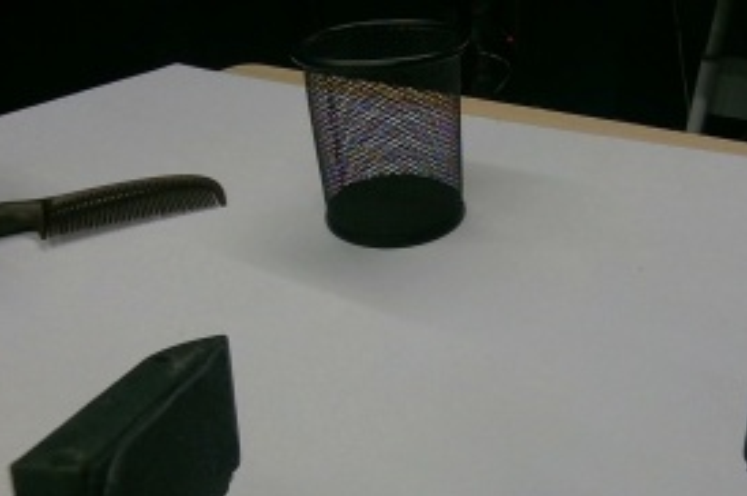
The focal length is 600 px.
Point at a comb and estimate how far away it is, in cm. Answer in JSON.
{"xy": [164, 197], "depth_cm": 37.2}
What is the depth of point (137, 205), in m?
0.366
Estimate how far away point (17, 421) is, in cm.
23.3
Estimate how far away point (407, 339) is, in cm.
26.5
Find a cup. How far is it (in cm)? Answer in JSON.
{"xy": [380, 66], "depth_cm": 26.4}
